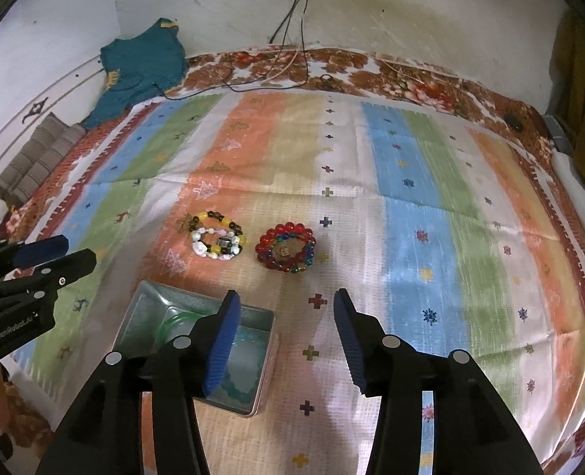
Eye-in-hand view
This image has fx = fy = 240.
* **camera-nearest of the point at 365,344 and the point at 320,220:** The point at 365,344.
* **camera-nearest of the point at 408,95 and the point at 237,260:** The point at 237,260.
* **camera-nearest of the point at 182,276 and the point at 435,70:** The point at 182,276.
